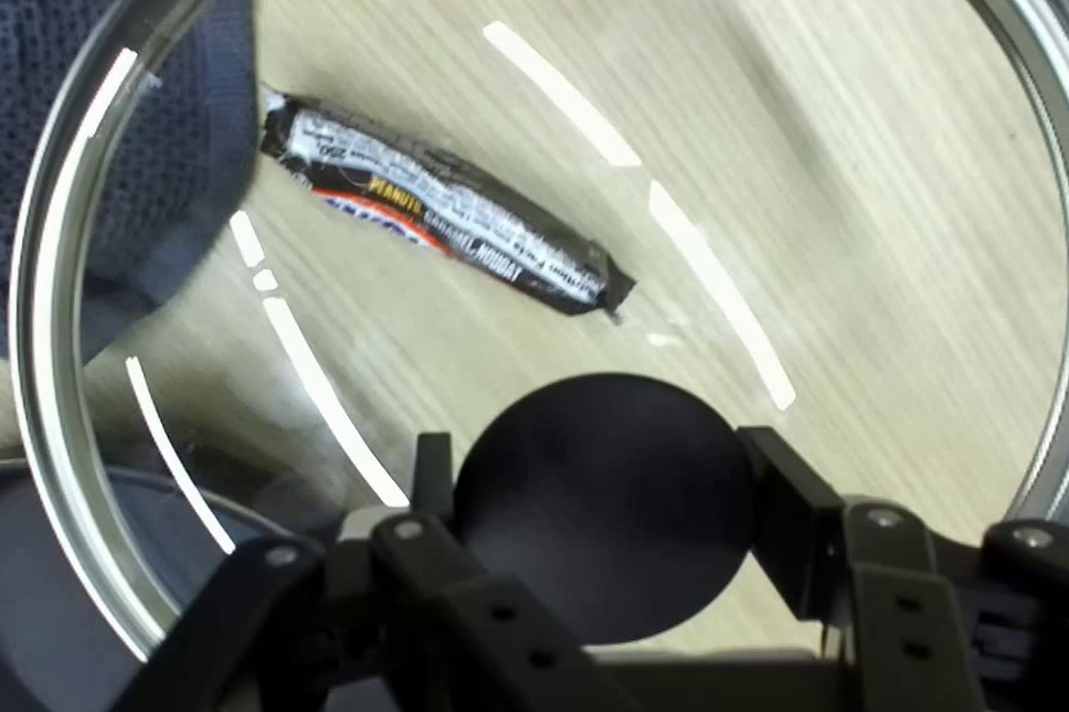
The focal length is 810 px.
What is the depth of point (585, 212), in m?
0.292
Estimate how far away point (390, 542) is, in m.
0.121
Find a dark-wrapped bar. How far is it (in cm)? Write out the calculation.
Location: (452, 209)
Endpoints: (264, 120), (630, 290)
Size in pixels = √((630 - 264)² + (290 - 120)²) = 404 px
Physical size ≈ 13.7 cm
Depth = focal length × physical size / size in pixels = 810 × 13.7 / 404 = 27.5 cm
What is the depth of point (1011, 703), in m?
0.117
